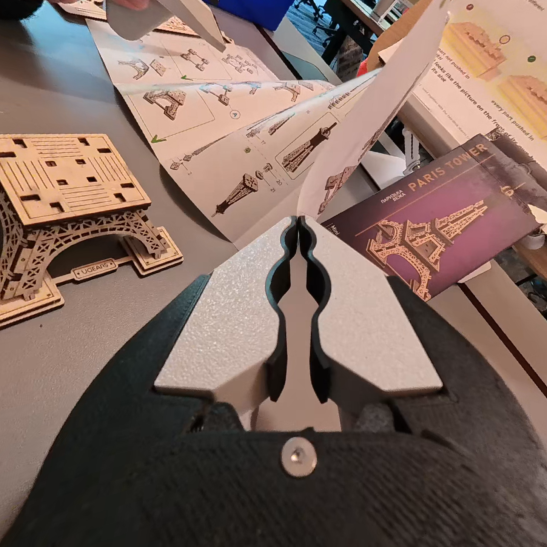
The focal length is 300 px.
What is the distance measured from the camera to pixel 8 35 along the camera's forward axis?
0.213 m

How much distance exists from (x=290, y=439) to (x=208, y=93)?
0.276 metres

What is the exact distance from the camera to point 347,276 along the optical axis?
0.306ft

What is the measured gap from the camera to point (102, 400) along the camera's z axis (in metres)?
0.067

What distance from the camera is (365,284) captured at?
0.090 metres

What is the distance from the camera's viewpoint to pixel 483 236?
219 millimetres

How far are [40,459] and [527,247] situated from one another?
34.8 cm

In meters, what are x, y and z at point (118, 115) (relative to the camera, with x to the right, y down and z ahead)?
(-0.111, -0.117, 0.223)

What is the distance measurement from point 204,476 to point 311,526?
0.68 inches

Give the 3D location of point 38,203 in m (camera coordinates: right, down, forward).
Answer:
(-0.089, -0.028, 0.123)

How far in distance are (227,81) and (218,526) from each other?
378 mm

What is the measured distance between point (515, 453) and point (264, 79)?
442 millimetres

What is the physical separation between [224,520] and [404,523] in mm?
25

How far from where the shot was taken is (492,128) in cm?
25.7

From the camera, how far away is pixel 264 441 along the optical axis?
5.5 cm

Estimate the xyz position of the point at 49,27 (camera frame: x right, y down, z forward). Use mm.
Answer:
(-173, -195, 237)

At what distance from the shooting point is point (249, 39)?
17.68 inches

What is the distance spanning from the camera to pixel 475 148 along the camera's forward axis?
241 mm
